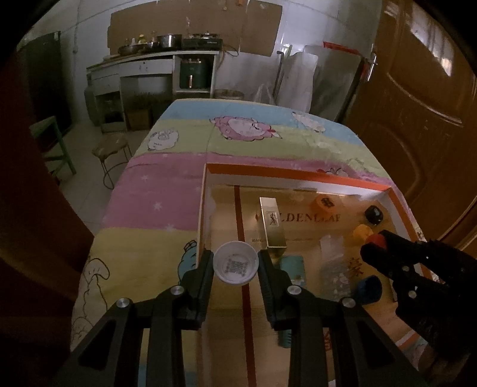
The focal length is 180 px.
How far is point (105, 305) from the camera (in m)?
0.110
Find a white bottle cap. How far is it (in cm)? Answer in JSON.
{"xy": [235, 264], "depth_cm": 12.4}
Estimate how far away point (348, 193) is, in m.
0.233
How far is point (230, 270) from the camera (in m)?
0.123
